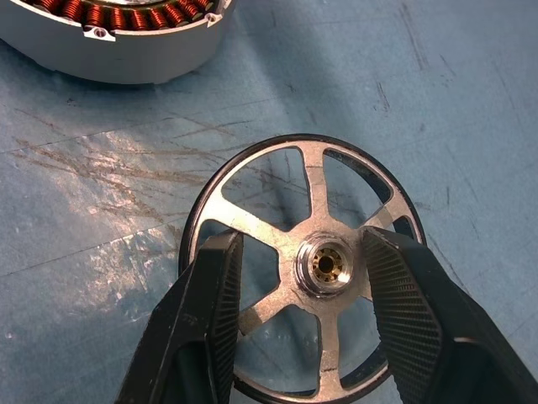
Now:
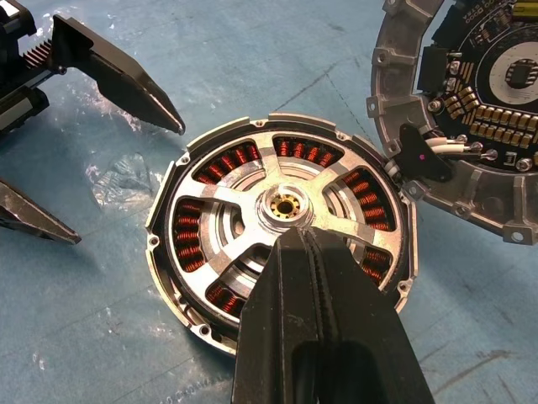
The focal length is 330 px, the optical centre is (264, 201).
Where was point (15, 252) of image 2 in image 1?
out of view
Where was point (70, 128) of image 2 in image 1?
out of view
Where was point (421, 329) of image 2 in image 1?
[235, 103]
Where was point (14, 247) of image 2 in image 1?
out of view
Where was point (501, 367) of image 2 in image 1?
[292, 149]
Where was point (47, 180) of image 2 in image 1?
out of view
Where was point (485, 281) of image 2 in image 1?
[308, 88]
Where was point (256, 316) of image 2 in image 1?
on the gripper
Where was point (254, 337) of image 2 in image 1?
on the gripper
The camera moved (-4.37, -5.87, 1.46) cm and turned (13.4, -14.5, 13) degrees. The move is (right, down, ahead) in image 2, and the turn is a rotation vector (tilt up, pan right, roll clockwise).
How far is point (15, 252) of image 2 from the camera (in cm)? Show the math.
Match in image 1: out of view, so can't triangulate
Depth ≈ 14.6 cm
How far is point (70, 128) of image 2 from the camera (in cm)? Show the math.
Match in image 1: out of view, so can't triangulate
Depth ≈ 18.3 cm
